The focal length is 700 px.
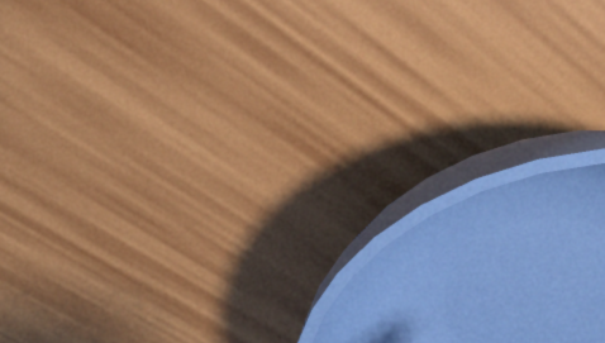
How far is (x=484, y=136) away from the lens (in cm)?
17.4

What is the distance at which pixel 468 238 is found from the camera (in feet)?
0.602

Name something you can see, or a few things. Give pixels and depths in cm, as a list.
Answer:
- bowl (576, 334): 19.7 cm

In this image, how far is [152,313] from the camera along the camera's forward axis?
20.8 cm

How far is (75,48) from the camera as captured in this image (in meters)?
0.169

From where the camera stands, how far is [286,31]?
164 mm

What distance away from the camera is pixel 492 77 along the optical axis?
166 mm

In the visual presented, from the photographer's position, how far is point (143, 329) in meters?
0.211
